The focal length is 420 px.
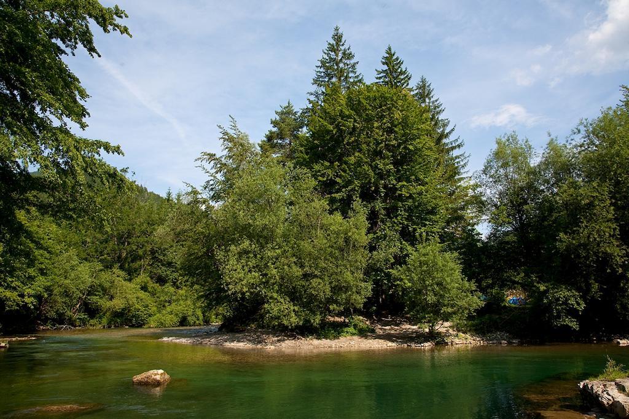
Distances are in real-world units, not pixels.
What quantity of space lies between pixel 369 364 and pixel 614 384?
10985 mm

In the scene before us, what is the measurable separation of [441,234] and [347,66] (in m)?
23.4

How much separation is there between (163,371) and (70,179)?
8528 mm

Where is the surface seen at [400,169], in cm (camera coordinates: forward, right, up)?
(3731, 765, 359)

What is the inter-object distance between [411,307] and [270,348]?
10344mm

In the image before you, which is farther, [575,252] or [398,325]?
[398,325]

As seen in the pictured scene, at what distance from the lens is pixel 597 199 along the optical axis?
27.8 m

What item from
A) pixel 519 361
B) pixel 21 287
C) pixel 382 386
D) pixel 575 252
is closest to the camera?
pixel 382 386

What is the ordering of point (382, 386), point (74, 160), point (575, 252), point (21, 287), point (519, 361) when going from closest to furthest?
1. point (74, 160)
2. point (382, 386)
3. point (519, 361)
4. point (575, 252)
5. point (21, 287)

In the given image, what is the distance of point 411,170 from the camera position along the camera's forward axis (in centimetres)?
3706

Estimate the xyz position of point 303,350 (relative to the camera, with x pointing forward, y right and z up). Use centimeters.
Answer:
(2745, -71, -926)

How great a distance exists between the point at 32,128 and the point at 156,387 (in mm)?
10233

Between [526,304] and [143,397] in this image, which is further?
[526,304]

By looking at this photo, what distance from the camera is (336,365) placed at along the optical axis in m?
20.9

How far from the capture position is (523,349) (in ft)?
88.1

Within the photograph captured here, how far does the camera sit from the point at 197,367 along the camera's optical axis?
20.2 m

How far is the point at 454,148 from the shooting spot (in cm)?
4984

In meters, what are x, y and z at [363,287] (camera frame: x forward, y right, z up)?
(30.28, 3.54, -5.63)

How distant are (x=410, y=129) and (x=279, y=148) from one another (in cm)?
2201

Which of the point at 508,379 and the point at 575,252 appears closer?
the point at 508,379

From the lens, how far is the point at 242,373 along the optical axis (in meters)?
18.7

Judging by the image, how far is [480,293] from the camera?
1337 inches

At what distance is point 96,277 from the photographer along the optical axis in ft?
163
